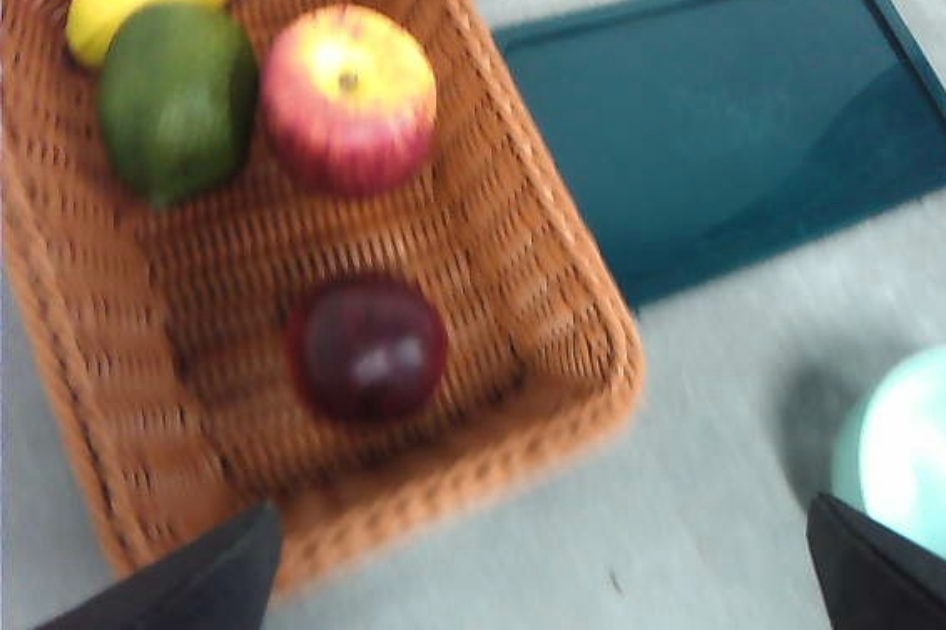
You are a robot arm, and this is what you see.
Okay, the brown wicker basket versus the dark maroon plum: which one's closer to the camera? the dark maroon plum
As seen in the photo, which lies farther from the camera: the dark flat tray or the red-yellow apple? the dark flat tray
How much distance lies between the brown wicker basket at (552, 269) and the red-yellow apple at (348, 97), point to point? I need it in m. about 0.103 metres
